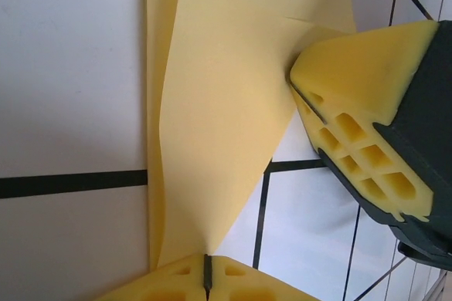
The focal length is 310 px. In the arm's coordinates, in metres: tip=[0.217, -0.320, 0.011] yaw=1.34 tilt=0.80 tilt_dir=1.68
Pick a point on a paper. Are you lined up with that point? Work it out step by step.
Paper: at (221, 111)
Where the gripper would land if lowered straight down: (199, 266)
Gap right in the picture: about 0.008 m
Gap up in the picture: about 0.047 m
Picture right, in the arm's axes = (cos(yaw), sin(yaw)) = (cos(1.34), sin(1.34)) = (0.229, 0.973)
Picture up, in the arm's axes = (-sin(yaw), cos(yaw)) = (-0.973, 0.229)
Move = gap right * picture right + gap up * picture up = 0.008 * (0.229, 0.973) + 0.047 * (-0.973, 0.229) = (-0.044, 0.019) m
Goal = tip + move = (0.217, -0.320) + (-0.044, 0.019) = (0.173, -0.301) m
Distance to move = sqrt((-0.044)^2 + 0.019^2) = 0.048 m
Lined up (within 0.02 m)? 0.048 >= 0.02, so no
